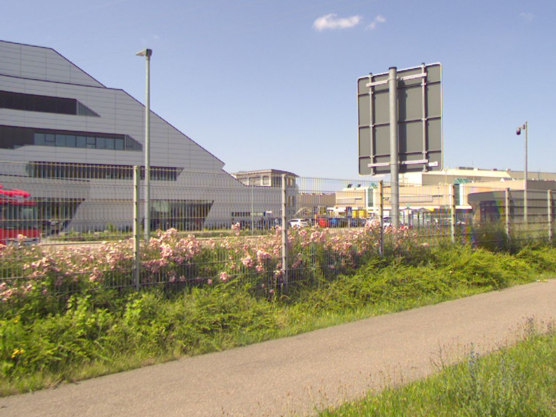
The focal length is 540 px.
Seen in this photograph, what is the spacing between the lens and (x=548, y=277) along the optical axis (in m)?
12.0

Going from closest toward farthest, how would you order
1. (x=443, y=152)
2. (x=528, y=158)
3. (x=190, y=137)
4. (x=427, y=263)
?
1. (x=427, y=263)
2. (x=443, y=152)
3. (x=528, y=158)
4. (x=190, y=137)

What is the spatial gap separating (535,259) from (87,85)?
6643 centimetres

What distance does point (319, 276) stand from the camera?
28.0 feet

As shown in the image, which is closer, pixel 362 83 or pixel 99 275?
pixel 99 275

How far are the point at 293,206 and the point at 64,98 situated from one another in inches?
2635

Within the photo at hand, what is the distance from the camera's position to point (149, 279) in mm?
6893

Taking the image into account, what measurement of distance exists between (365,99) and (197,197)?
6891 millimetres

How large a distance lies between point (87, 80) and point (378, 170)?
6625cm

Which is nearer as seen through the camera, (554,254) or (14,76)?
(554,254)

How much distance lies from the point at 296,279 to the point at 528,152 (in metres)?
15.1

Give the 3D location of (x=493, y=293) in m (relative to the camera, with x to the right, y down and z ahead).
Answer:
(3.81, 1.44, 9.58)

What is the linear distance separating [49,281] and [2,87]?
6663cm

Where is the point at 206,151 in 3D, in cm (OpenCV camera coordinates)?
(-1057, -804, 7872)

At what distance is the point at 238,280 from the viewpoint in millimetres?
7976

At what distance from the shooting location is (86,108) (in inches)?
2727

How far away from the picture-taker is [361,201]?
9.52 m

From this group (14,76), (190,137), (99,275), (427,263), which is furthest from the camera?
(190,137)

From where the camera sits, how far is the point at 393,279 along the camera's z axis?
9.04m

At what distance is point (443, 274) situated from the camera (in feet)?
31.1

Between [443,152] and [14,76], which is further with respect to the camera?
[14,76]

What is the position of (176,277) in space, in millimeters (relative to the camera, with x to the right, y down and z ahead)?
(-1347, 883, 7110)

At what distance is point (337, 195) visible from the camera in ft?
30.0
